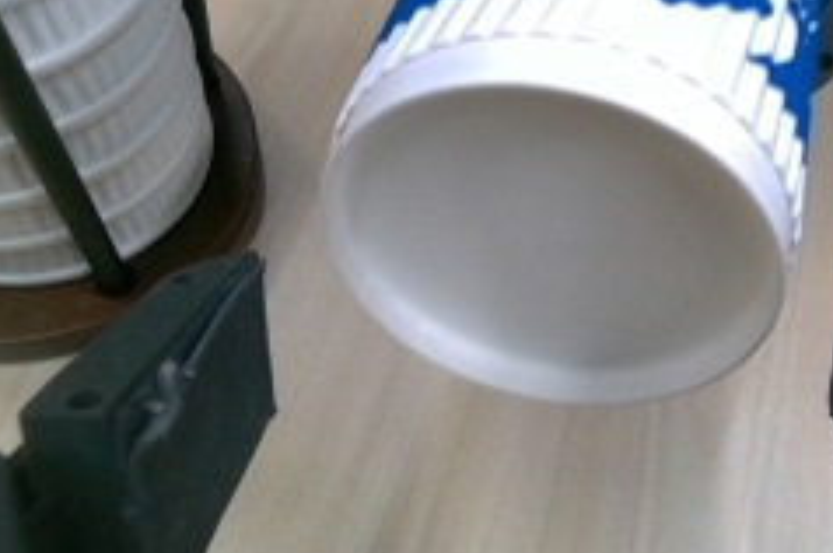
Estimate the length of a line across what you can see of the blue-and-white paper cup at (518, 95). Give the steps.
Actual span ≈ 5.3 cm
Edges: (357, 79), (806, 125)
Span in pixels = √((806 − 357)² + (125 − 79)²) = 451 px
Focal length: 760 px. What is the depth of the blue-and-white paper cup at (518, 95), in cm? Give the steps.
Depth = focal length × actual span / span in pixels = 760 × 5.3 / 451 = 8.9 cm
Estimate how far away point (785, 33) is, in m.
0.091
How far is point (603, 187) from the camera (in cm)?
8.3
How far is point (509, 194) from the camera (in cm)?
8.7
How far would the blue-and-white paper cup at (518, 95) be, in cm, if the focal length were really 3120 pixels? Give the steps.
Depth = focal length × actual span / span in pixels = 3120 × 5.3 / 451 = 36.7 cm
